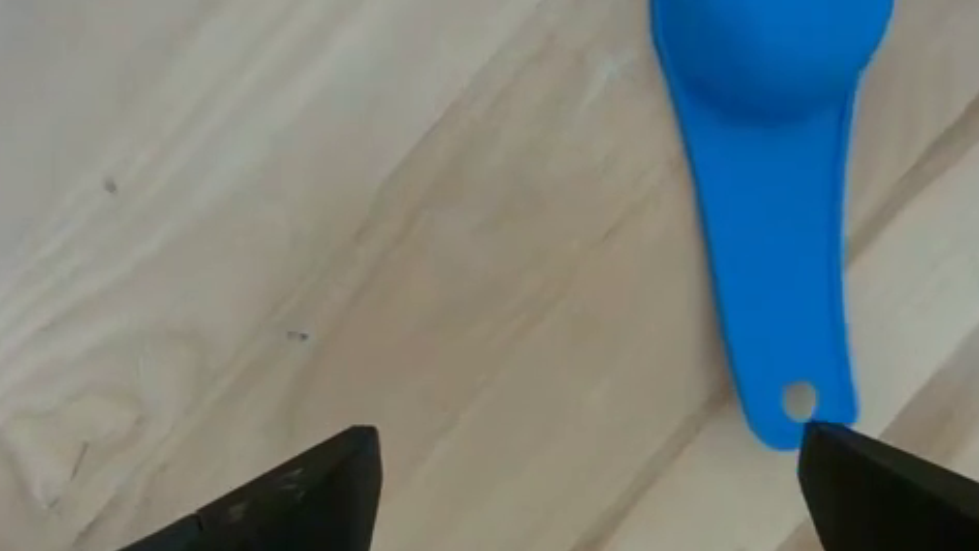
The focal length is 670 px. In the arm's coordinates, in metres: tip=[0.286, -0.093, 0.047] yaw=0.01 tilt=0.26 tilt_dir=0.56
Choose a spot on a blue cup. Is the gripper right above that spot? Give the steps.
Blue cup: pixel (775, 156)
Spot straight below the gripper: (529, 373)
Offset right in the image ≈ 0.059 m
Offset up in the image ≈ 0.050 m
Image right, in the arm's axes = (cos(yaw), sin(yaw)) = (cos(0.01), sin(0.01)) = (1.000, 0.010)
Image up, in the arm's axes = (-sin(yaw), cos(yaw)) = (-0.010, 1.000)
Move = offset right × image right + offset up × image up = 0.059 × (1.000, 0.010) + 0.050 × (-0.010, 1.000) = (0.058, 0.051) m
Target = tip + move = (0.286, -0.093) + (0.058, 0.051) = (0.344, -0.042) m
Distance to move = √(0.058² + 0.051²) = 0.077 m
Lined up (within 0.02 m)? 0.077 ≥ 0.02, so no
